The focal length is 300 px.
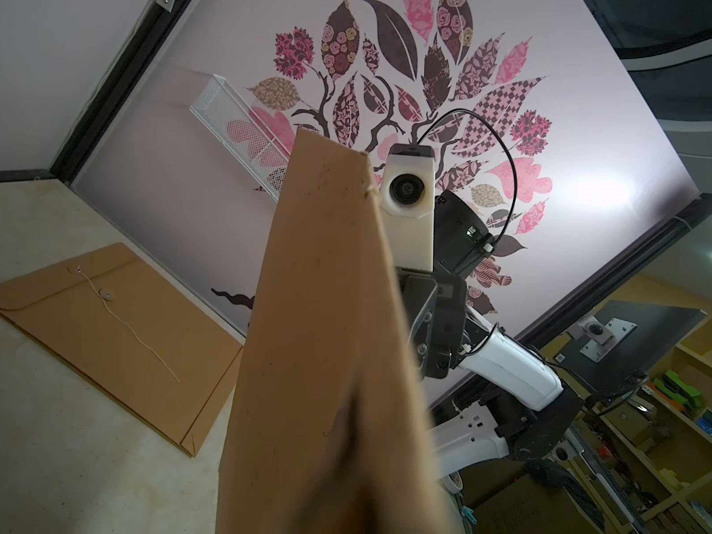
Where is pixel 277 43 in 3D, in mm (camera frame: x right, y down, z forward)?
(-152, -403, 558)

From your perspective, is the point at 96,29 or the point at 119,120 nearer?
the point at 96,29

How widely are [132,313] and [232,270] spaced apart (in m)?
0.23

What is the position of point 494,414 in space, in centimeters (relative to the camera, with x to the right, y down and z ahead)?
(20.7, 20.6, 45.4)

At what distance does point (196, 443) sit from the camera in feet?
1.45

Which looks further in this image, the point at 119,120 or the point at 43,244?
the point at 119,120

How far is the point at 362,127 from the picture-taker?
605 millimetres

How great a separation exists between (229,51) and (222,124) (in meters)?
0.12

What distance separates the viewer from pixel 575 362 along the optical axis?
0.75 metres

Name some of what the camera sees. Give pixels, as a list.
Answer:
- bag (330,323)

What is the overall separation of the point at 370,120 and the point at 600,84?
45.3cm

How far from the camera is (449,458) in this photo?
0.45m

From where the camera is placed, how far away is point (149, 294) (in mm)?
552

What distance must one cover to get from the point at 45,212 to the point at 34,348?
0.854 feet

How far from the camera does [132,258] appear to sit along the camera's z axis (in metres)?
0.58

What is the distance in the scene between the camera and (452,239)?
0.28 metres

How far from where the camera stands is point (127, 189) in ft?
2.08

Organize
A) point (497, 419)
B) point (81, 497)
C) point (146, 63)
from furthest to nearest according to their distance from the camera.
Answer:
point (146, 63), point (497, 419), point (81, 497)
